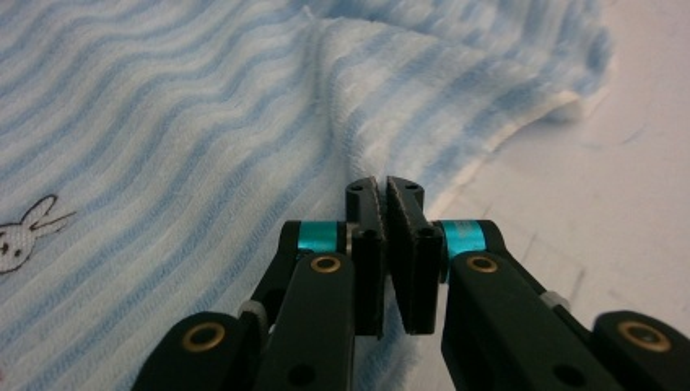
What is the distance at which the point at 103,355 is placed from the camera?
0.100 metres

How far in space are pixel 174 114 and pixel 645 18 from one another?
0.290m

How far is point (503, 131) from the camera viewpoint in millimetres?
147

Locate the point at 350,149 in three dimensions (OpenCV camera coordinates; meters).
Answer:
(0.002, -0.016, 0.128)

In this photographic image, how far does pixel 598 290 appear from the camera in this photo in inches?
4.94

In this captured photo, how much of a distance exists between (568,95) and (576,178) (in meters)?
0.037

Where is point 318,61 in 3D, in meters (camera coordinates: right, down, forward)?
(-0.013, -0.065, 0.172)

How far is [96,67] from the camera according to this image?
0.162 meters

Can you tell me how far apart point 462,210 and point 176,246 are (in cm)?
10.1

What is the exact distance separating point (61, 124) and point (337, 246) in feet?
0.446

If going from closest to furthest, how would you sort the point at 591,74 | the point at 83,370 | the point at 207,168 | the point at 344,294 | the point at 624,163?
the point at 344,294
the point at 83,370
the point at 207,168
the point at 624,163
the point at 591,74

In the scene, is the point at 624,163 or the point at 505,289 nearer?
the point at 505,289

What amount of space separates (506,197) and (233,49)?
14.7 cm

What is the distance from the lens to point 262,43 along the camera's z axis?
0.591 feet

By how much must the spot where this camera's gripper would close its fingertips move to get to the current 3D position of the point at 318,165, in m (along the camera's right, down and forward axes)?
(-0.019, -0.018, 0.023)

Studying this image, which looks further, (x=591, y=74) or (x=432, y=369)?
(x=591, y=74)

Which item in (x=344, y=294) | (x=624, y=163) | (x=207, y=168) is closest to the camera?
(x=344, y=294)

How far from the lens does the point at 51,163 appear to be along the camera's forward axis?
132mm

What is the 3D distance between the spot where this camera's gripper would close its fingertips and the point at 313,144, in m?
0.047

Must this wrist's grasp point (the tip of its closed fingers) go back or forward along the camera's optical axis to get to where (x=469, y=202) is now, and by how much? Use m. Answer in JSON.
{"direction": "forward", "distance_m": 0.022}

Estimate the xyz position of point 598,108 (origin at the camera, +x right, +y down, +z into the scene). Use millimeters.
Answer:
(129, -44, 178)

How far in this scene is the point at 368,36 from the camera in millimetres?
174

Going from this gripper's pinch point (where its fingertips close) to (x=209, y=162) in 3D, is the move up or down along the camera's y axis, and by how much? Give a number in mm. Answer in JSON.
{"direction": "up", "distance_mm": 20}

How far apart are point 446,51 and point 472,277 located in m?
0.134

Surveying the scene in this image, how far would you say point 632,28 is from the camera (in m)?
0.221

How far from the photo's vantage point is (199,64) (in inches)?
6.74
